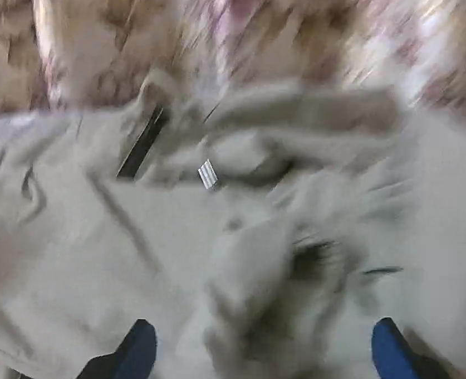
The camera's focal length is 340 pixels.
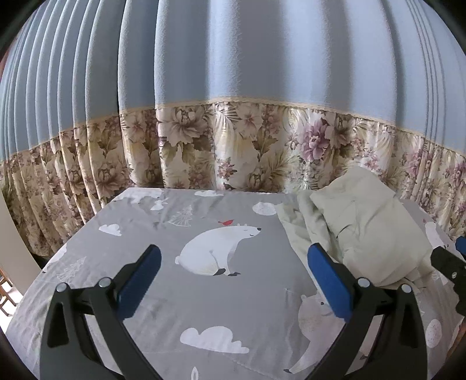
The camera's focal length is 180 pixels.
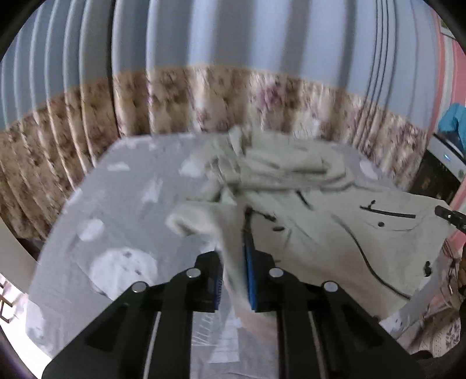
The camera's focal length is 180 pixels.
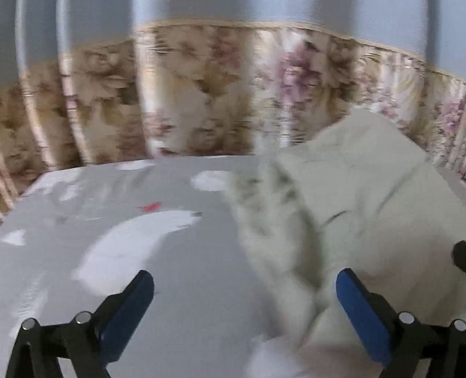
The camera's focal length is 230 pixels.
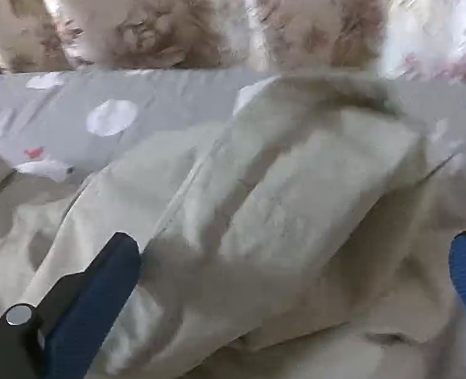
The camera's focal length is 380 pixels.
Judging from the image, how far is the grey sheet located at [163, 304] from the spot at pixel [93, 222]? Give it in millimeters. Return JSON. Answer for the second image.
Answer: {"answer_mm": 316}
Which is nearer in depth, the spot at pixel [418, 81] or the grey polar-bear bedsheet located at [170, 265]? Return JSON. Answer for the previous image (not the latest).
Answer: {"answer": "grey polar-bear bedsheet located at [170, 265]"}
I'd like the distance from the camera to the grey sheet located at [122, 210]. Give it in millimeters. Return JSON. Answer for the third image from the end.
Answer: {"answer_mm": 310}
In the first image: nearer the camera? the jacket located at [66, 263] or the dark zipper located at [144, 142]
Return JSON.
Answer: {"answer": "jacket"}
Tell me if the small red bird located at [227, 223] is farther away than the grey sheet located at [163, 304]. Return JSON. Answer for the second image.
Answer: {"answer": true}
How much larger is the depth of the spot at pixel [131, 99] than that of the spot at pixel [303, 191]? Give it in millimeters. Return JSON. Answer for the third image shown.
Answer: {"answer_mm": 148}
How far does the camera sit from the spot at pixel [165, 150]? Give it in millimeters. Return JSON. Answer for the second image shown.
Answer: {"answer_mm": 485}
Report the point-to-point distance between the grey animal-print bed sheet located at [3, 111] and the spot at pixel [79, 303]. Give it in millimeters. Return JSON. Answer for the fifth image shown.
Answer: {"answer_mm": 484}
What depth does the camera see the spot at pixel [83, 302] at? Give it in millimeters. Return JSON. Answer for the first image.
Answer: {"answer_mm": 166}
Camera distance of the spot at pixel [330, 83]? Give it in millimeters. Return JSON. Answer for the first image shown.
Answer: {"answer_mm": 492}
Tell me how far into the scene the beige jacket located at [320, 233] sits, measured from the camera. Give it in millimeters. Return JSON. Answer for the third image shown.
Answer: {"answer_mm": 295}
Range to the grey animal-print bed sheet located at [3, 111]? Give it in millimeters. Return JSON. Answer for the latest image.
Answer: {"answer_mm": 453}
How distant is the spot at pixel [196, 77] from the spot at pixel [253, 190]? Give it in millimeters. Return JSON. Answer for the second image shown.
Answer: {"answer_mm": 378}
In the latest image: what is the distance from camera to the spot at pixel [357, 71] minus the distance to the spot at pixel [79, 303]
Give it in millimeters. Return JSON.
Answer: {"answer_mm": 440}
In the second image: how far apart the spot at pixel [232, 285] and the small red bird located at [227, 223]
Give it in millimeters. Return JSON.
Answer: {"answer_mm": 152}
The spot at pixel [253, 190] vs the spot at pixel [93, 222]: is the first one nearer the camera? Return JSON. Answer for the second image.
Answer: {"answer": false}
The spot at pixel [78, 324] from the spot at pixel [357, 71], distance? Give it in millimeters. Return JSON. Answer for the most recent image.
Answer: {"answer_mm": 536}
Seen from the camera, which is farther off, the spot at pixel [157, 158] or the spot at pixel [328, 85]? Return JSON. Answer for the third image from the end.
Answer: {"answer": "spot at pixel [328, 85]"}
